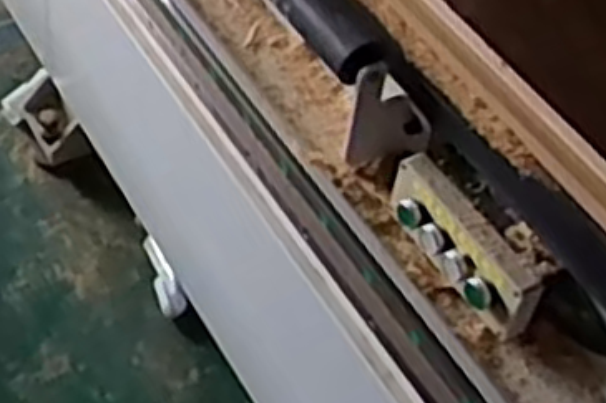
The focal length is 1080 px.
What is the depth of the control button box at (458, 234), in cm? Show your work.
Edges: (395, 176), (531, 318)
Physical span ≈ 17.2 cm
Span in the image = √((531 - 395)² + (318 - 176)²) = 197 px
Depth = focal length × physical span / span in the image = 1080 × 17.2 / 197 = 94.3 cm
